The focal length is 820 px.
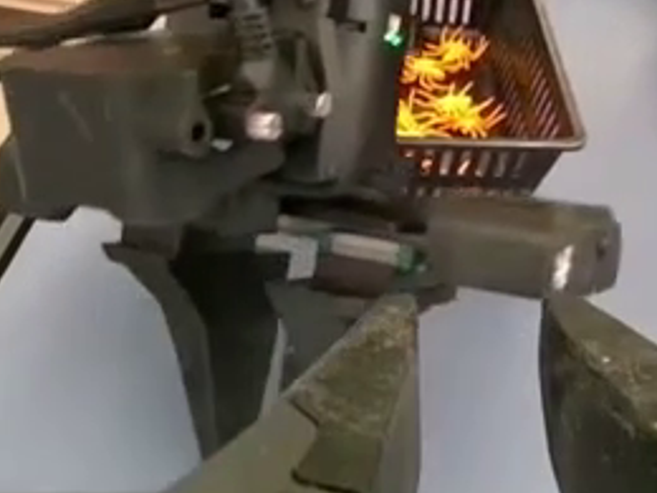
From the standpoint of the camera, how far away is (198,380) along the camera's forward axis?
0.237m

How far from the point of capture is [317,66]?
0.190 meters

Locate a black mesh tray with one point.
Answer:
[514, 54]

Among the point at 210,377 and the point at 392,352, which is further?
the point at 210,377

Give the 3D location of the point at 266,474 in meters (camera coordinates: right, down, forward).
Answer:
(-0.004, 0.017, 0.063)

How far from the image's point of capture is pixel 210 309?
0.232 m

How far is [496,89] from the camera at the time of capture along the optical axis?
14.60 inches

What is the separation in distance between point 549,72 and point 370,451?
0.276m

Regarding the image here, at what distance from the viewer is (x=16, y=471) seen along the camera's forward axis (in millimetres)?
260

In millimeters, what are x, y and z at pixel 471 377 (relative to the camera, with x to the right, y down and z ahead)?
(50, 45, 285)

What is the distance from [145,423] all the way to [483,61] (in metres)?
0.228

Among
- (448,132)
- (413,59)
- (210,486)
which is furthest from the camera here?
(413,59)

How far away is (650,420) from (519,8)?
0.316 m

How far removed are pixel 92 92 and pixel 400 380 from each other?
0.111 metres

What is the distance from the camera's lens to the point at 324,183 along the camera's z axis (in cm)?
19.9

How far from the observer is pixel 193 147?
0.541 ft

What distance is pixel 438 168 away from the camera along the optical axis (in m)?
0.296

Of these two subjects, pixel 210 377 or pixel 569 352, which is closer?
pixel 569 352
